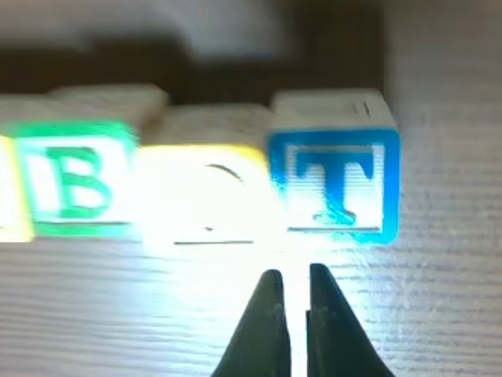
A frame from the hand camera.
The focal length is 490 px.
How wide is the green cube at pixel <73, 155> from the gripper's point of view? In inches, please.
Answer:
1.0
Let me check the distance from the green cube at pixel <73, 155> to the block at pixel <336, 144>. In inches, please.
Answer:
2.4
